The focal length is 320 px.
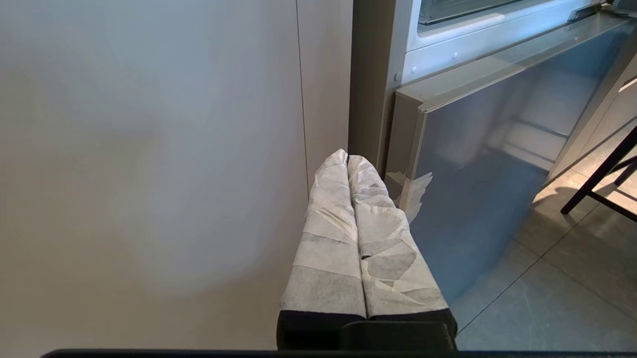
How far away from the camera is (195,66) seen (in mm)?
276

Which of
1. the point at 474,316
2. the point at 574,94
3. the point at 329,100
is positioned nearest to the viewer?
the point at 329,100

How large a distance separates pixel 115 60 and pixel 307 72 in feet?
0.584

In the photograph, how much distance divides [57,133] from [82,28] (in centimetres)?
8.1

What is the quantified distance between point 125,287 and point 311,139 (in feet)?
0.885

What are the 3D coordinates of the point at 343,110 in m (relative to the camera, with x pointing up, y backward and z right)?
(0.092, -0.413, 0.034)

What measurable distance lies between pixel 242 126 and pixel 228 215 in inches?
4.52

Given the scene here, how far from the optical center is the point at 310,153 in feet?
1.378

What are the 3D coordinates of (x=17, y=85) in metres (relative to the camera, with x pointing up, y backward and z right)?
(0.065, -0.217, -0.199)

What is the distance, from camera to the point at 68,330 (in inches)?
13.64

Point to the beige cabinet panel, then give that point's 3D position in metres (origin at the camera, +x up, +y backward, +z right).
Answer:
[149, 148], at (0.030, -0.291, -0.150)

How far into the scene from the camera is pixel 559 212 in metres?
1.323

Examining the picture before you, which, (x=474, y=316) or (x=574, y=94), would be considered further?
(x=474, y=316)

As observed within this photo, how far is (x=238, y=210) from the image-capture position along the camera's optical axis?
39.6 cm

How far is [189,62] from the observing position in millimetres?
272

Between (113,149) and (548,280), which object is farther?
(548,280)

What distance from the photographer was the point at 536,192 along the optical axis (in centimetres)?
90.8

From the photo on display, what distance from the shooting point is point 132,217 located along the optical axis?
0.317 meters
